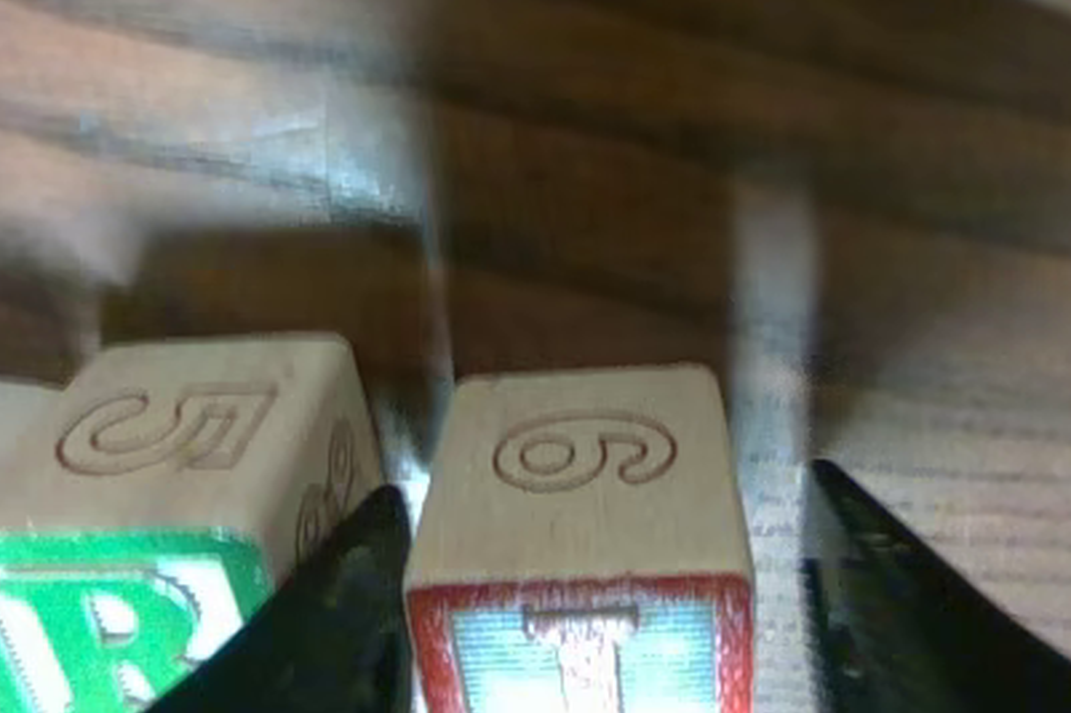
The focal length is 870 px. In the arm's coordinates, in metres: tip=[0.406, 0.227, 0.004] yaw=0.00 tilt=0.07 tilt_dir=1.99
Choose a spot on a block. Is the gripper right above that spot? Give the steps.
Block: at (578, 580)
Going straight down, the gripper lands at: (582, 551)
Error right in the picture ≈ 0.000 m
Error up in the picture ≈ 0.014 m (measured in the arm's xy plane; from this camera angle, the point appears below the landing spot)
Picture right, in the arm's axes = (cos(yaw), sin(yaw)) = (cos(0.00), sin(0.00)) = (1.000, 0.000)
Picture up, in the arm's axes = (-sin(yaw), cos(yaw)) = (0.000, 1.000)
Move = error right × picture right + error up × picture up = 0.000 × (1.000, 0.000) + 0.014 × (0.000, 1.000) = (0.000, 0.014) m
Goal = tip + move = (0.406, 0.227) + (0.000, 0.014) = (0.406, 0.241) m
Length of the move = √(0.000² + 0.014²) = 0.014 m
Lined up (within 0.02 m)? 0.014 < 0.02, so yes
